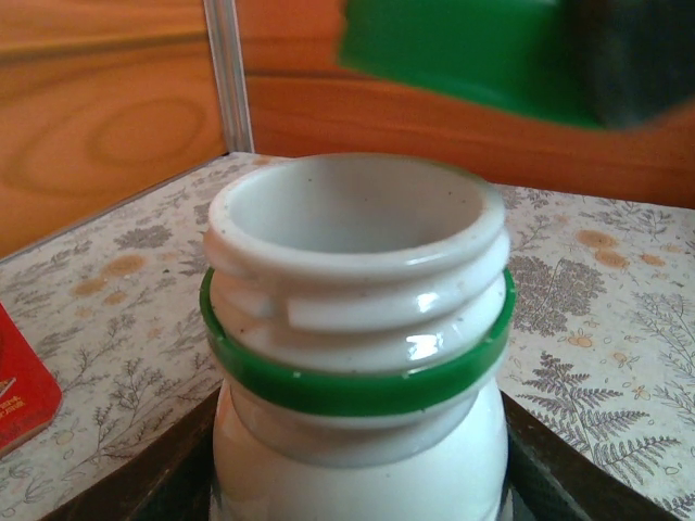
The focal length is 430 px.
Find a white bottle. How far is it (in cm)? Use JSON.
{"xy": [358, 295], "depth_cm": 5.9}
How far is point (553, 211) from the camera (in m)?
0.505
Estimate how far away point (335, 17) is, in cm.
61.1
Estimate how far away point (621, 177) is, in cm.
55.6
